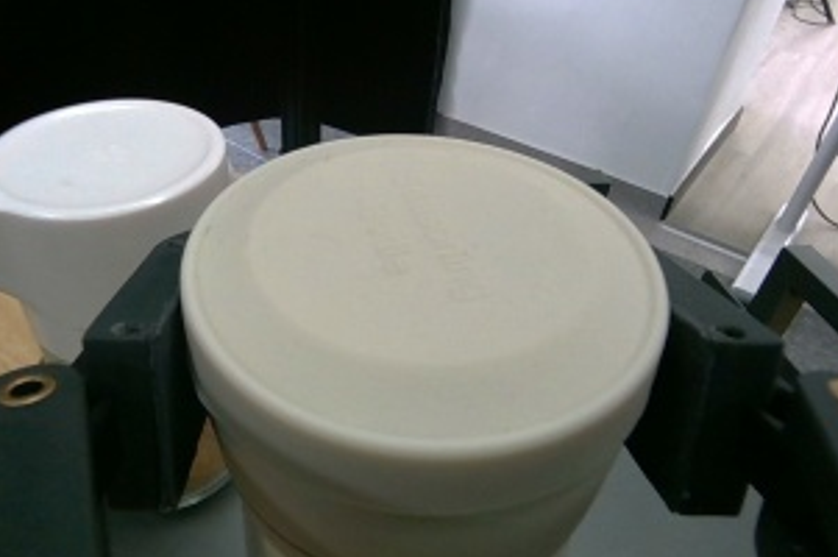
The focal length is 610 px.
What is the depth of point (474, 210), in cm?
8.0
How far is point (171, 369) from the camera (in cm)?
7.3
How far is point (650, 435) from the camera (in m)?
0.079
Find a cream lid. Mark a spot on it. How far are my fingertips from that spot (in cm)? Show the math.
Where the fingertips would meet: pixel (392, 270), depth ~ 11.2 cm
Cream lid: pixel (424, 296), depth ~ 6.9 cm
Ahead = object depth - fingertip depth = 6.9 - 11.2 = -4.3 cm
Right of the fingertips ~ 0.0 cm
Down from the fingertips ~ 0.0 cm
Distance = sqrt(ahead**2 + right**2 + down**2) = sqrt((-4.3)**2 + 0.0**2 + 0.0**2) = 4.3 cm
